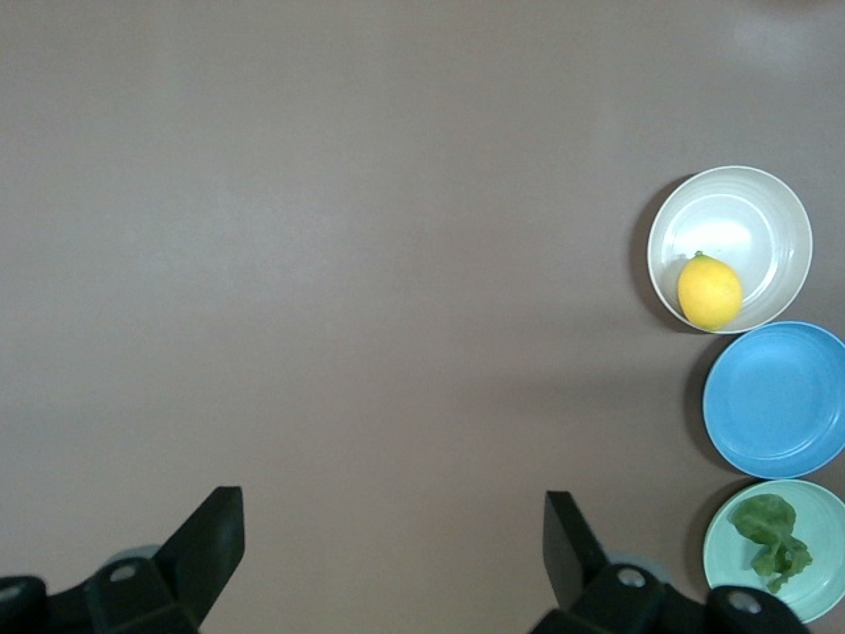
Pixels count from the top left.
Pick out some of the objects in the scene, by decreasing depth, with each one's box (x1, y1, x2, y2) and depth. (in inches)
- green leafy vegetable: [730, 494, 812, 593], 25.3 in
- blue bowl: [702, 321, 845, 479], 25.2 in
- white bowl: [647, 165, 812, 334], 24.2 in
- yellow lemon: [677, 251, 743, 332], 22.5 in

